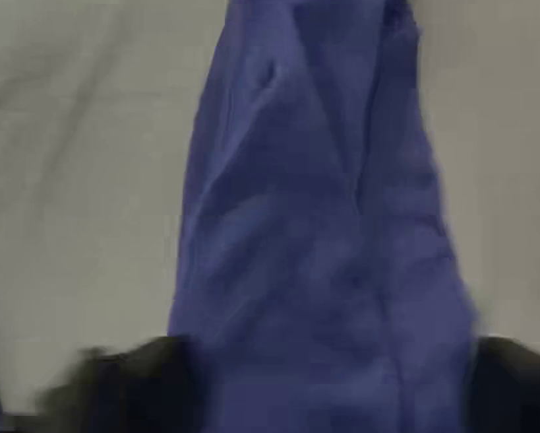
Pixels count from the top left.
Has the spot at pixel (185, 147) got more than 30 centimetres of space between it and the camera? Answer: nope
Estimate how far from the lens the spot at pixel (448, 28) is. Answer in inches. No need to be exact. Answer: 6 inches
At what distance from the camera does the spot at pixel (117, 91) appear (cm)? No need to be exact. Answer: 17 centimetres
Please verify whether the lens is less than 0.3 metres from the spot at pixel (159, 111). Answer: yep
